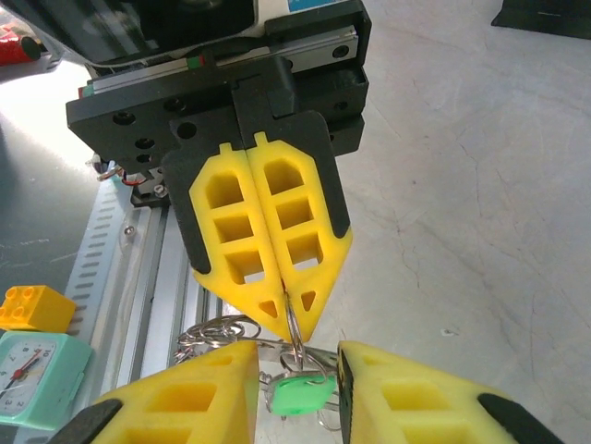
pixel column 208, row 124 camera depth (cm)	11.5
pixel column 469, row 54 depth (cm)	41.8
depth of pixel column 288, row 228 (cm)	11.6
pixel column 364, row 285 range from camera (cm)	28.0
